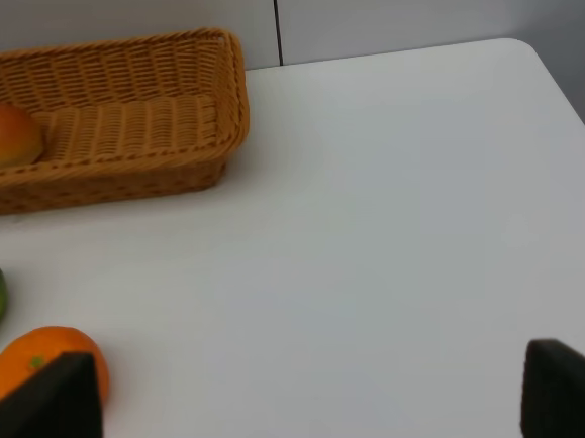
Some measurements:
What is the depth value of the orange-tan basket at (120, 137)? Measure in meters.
0.604 m.
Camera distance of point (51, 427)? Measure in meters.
0.098 m.
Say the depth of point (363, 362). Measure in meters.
0.417 m.
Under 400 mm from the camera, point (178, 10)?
No.
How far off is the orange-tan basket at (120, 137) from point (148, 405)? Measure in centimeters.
29.0 cm.
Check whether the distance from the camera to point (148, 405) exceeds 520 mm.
No.
